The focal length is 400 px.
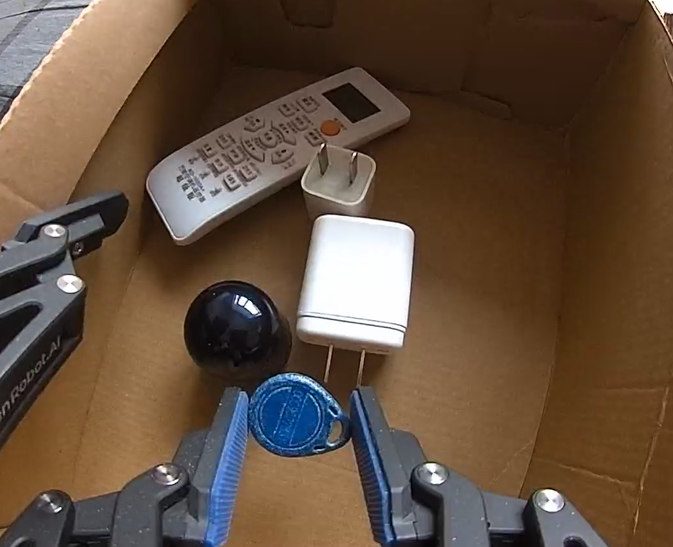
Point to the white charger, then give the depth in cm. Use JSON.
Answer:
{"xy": [355, 279], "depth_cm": 15.0}

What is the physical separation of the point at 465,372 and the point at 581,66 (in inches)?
6.35

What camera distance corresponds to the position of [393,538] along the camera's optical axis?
6.3 cm

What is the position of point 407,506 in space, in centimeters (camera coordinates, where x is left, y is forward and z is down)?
(-1.6, 7.1, 4.8)

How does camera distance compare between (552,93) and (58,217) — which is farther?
(552,93)

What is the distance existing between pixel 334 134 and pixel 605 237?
0.132 metres

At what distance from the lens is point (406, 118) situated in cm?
19.3

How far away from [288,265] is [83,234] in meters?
0.092

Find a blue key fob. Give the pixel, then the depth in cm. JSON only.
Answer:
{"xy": [297, 424], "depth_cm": 11.3}

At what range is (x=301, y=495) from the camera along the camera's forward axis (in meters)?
0.149

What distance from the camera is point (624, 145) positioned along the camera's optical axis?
0.423 feet

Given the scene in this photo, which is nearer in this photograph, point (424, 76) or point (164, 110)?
point (164, 110)

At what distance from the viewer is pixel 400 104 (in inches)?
7.65

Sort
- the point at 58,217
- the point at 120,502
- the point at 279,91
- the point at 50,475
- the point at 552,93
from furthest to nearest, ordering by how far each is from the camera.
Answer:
the point at 279,91 → the point at 552,93 → the point at 50,475 → the point at 58,217 → the point at 120,502

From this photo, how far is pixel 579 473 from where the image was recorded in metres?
0.110

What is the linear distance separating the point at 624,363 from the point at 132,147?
21.3 centimetres

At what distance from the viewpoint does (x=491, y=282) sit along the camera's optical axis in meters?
0.175

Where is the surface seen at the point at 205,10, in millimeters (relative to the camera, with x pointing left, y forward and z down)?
(64, 165, -138)

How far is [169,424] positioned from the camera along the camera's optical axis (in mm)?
158

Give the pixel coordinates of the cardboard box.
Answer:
(648, 250)
